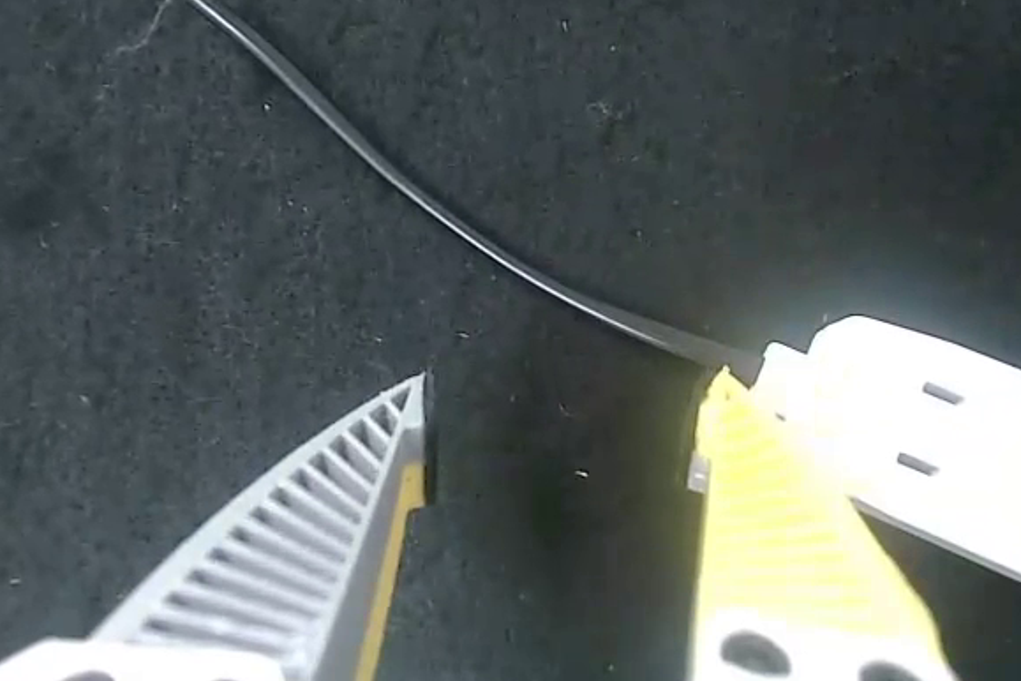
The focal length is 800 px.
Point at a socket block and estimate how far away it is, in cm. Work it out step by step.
Location: (956, 449)
Edge pixels: (907, 530), (978, 353)
Span in the image = sqrt((978 - 907)^2 + (530 - 353)^2) = 191 px
Real span: about 2.9 cm
Distance from the camera = focal length * real span / span in the image = 800 * 2.9 / 191 = 12.1 cm
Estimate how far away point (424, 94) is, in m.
0.157
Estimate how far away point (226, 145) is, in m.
0.158
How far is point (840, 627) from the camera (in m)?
0.076
